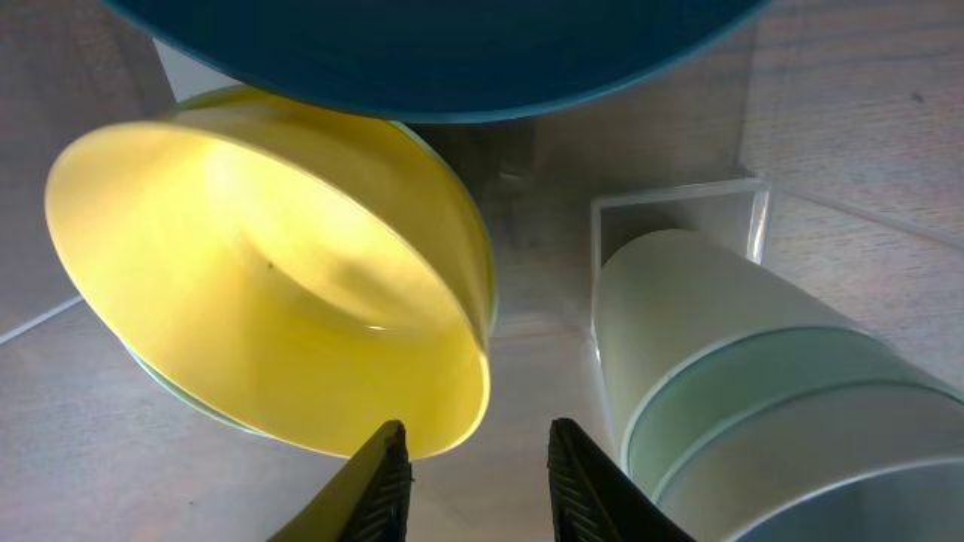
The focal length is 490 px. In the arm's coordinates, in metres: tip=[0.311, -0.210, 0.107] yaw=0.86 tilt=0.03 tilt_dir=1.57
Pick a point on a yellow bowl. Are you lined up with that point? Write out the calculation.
Yellow bowl: pixel (268, 231)
Going straight down, the gripper lands at: (475, 234)
Error right in the picture ≈ -0.075 m
Error up in the picture ≈ 0.009 m
Picture right, in the arm's axes = (cos(yaw), sin(yaw)) = (cos(0.86), sin(0.86)) = (0.652, 0.758)
Picture up, in the arm's axes = (-sin(yaw), cos(yaw)) = (-0.758, 0.652)
Move = error right × picture right + error up × picture up = -0.075 × (0.652, 0.758) + 0.009 × (-0.758, 0.652) = (-0.056, -0.051) m
Target = tip + move = (0.311, -0.210) + (-0.056, -0.051) = (0.255, -0.261) m
Distance to move = √((-0.056)² + (-0.051)²) = 0.076 m
Lined up (within 0.02 m)? 0.076 ≥ 0.02, so no
